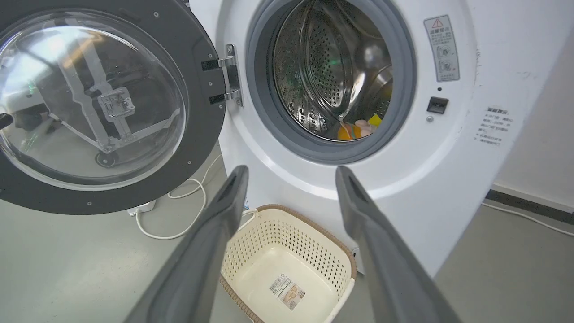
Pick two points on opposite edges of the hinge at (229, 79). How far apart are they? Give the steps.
Physical size: about 11.6 cm
Opposite edges: (225, 47), (232, 99)
Size in the image = sqrt((232 - 225)^2 + (99 - 47)^2) = 52 px
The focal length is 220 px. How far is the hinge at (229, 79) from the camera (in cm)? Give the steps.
Distance from the camera = focal length * physical size / size in the image = 220 * 11.6 / 52 = 49.1 cm
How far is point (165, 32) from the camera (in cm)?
38.9
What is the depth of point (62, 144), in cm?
33.4
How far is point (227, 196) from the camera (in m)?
0.090
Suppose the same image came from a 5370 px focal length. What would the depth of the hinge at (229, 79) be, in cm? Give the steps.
Distance from the camera = focal length * physical size / size in the image = 5370 * 11.6 / 52 = 1197.9 cm
